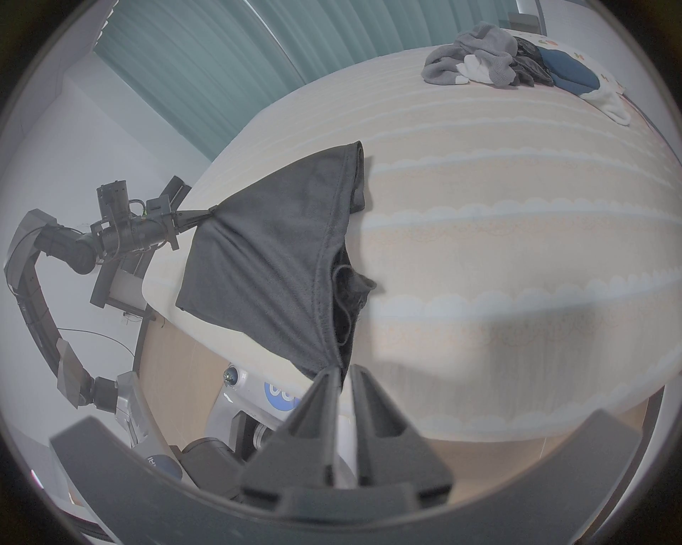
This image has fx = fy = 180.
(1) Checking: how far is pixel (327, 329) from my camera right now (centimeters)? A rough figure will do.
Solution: 11 centimeters.
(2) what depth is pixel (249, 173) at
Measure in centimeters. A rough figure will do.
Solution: 36 centimeters.
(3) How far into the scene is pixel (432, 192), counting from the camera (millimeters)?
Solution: 144 millimeters.
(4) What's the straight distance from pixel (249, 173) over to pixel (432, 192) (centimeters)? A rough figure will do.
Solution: 39 centimeters.
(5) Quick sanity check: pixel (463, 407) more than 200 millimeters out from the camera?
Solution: No.
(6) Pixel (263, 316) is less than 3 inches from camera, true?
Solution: No.
